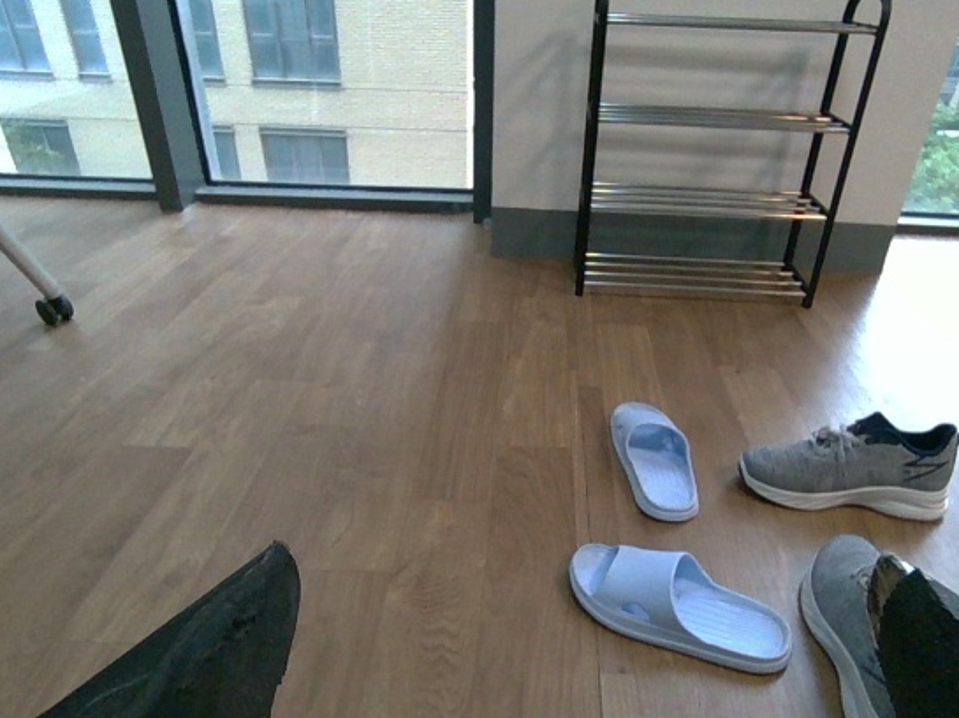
Operator: Which sits in front relative to the camera, the rack at (599,270) or the white wheeled leg at (55,310)?
Robot: The white wheeled leg.
Operator: What depth would a depth sensor at the camera report for the slipper at (650,595)? Say it as you would aloud.
Robot: Seventy-one centimetres.
Operator: How long is the slipper at (650,595) please? Say it as you would aloud.
Robot: Twenty-three centimetres.
